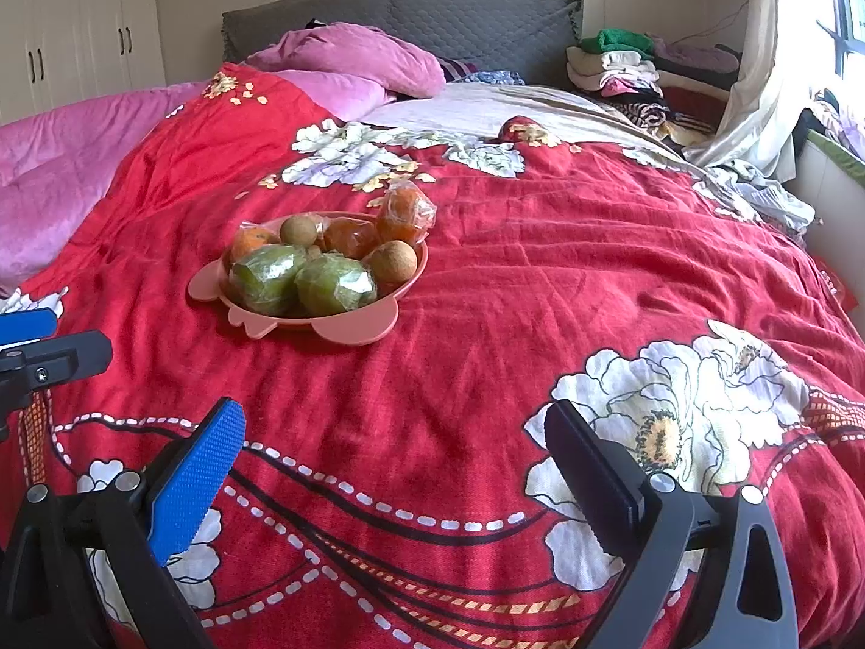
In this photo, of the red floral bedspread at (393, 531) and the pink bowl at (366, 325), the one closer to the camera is the red floral bedspread.
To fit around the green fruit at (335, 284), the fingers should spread four centimetres.
